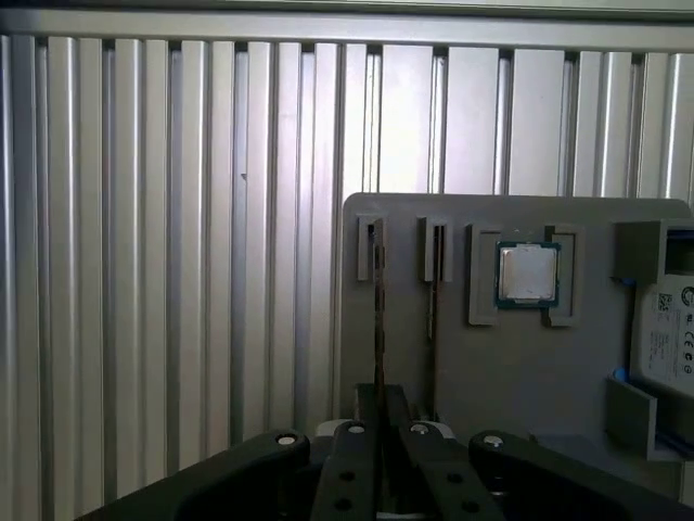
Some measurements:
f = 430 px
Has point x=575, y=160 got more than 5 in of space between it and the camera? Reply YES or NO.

YES.

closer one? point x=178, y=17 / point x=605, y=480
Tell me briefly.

The closer one is point x=605, y=480.

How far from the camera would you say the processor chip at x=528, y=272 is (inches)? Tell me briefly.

Roughly 9.4 in.

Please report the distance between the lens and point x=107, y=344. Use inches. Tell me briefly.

About 10.3 in from the camera.

